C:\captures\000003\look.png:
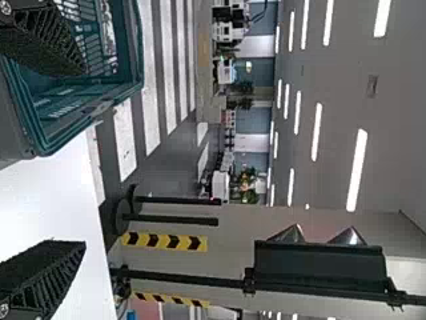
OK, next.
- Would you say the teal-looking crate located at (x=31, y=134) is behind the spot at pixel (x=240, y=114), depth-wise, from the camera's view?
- nope
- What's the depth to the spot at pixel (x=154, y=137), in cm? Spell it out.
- three hundred fifty-six centimetres
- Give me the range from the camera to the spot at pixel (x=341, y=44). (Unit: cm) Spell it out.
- four hundred ninety-five centimetres
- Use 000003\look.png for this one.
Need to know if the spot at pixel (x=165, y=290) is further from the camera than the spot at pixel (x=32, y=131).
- yep
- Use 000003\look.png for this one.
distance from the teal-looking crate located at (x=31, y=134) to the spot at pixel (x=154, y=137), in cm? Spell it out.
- three hundred forty centimetres
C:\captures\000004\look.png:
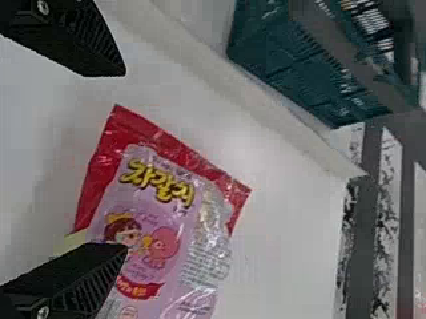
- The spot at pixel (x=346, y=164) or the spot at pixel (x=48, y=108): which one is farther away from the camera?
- the spot at pixel (x=346, y=164)
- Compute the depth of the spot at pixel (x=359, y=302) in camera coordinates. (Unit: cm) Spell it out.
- one hundred eighty-six centimetres
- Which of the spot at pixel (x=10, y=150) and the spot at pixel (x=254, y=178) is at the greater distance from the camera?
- the spot at pixel (x=254, y=178)
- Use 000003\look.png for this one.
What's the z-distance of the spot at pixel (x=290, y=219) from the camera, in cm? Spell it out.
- two hundred ninety-six centimetres
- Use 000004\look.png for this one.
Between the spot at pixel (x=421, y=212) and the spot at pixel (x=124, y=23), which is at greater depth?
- the spot at pixel (x=421, y=212)
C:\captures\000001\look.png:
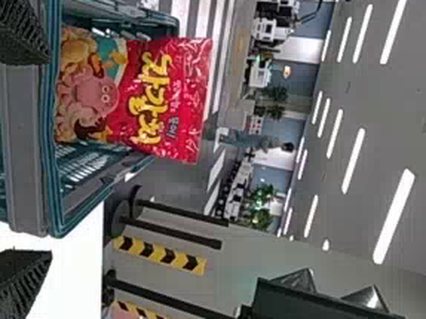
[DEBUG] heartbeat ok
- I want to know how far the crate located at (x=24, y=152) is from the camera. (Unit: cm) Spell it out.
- twenty-three centimetres
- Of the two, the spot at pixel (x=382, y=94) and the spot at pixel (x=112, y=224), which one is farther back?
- the spot at pixel (x=382, y=94)
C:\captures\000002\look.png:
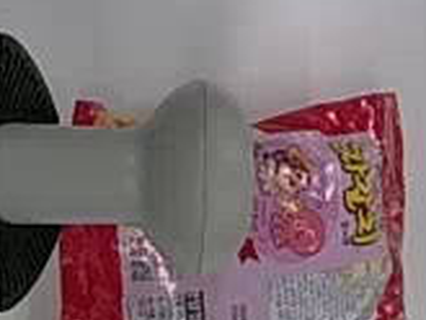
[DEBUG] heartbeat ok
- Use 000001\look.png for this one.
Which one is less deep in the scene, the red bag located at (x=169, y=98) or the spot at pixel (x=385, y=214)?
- the red bag located at (x=169, y=98)
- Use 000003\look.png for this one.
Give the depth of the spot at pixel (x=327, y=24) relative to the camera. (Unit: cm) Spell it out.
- five hundred seventy-six centimetres
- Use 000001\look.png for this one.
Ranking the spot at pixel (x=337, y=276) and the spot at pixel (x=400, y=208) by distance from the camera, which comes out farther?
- the spot at pixel (x=400, y=208)
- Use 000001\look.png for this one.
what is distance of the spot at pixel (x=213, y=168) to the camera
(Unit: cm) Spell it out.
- seven hundred thirty-nine centimetres
